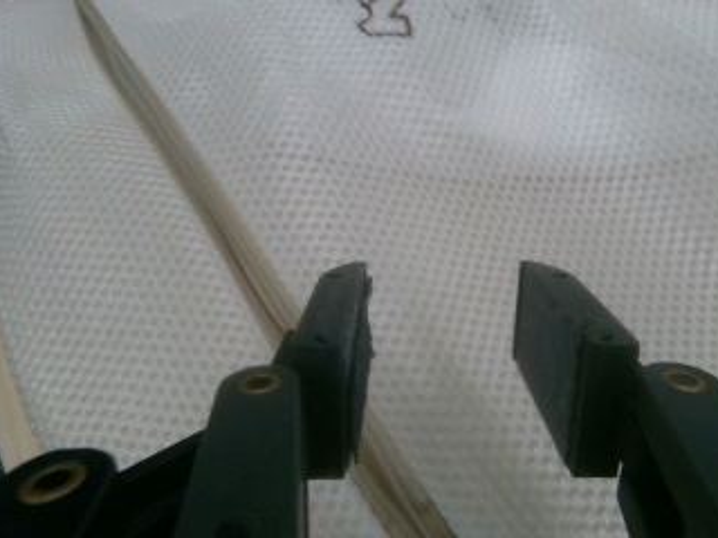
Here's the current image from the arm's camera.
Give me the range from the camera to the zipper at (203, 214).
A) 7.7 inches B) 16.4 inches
A
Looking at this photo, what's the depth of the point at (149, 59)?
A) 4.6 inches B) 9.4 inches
B
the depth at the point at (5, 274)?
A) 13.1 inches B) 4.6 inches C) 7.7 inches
C
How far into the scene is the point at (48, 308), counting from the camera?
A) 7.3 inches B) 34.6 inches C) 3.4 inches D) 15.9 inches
A
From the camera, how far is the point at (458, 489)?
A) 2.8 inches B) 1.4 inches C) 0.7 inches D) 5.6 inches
D
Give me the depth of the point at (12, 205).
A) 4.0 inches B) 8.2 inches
B
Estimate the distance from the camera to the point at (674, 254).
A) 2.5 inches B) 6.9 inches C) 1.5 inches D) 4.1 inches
B
